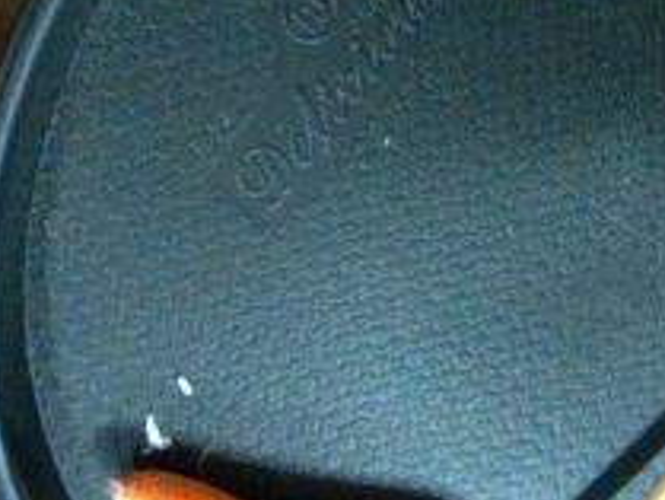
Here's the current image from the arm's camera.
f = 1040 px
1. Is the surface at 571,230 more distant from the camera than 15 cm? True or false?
true
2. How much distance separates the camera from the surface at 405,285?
about 29.2 cm
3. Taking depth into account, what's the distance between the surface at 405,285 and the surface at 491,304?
about 2.7 cm
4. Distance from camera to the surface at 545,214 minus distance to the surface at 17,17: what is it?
about 5.1 cm
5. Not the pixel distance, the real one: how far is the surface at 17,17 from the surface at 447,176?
about 11.9 cm
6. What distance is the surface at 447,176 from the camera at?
about 28.4 cm
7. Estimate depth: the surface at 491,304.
about 30.1 cm
